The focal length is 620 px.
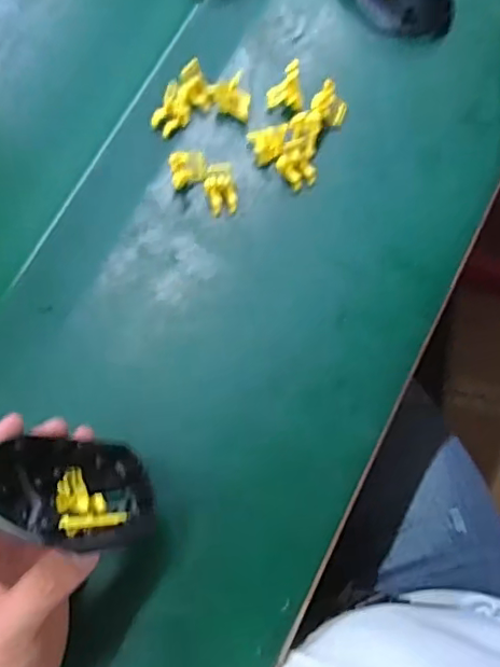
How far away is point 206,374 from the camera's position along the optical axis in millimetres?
472

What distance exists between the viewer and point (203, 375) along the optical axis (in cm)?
47.1

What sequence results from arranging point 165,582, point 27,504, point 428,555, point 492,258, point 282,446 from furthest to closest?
point 492,258
point 428,555
point 282,446
point 165,582
point 27,504

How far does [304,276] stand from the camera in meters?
0.497

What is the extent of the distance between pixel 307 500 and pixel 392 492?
0.558 feet

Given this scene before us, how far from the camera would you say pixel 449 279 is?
0.489 metres

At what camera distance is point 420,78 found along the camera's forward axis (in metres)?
0.556

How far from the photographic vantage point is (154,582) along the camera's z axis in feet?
1.348

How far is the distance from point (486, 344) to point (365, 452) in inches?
25.01

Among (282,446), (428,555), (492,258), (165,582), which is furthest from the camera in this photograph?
(492,258)

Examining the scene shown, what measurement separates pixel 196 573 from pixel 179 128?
0.351m

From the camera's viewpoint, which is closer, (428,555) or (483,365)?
(428,555)

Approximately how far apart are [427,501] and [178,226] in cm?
33.5

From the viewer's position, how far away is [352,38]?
56.6cm

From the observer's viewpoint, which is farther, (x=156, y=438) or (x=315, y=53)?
(x=315, y=53)

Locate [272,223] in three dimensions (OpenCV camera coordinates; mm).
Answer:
(17, -86, 510)

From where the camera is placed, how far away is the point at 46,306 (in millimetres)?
479

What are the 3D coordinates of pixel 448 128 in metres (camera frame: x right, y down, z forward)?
(0.163, -0.165, 0.536)

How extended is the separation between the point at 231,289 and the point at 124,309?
0.275 feet

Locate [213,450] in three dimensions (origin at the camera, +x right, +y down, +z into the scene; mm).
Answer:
(-27, 88, 454)

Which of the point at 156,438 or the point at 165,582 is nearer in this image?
the point at 165,582

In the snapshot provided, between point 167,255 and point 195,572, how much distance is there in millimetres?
241

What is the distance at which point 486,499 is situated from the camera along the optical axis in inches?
23.28
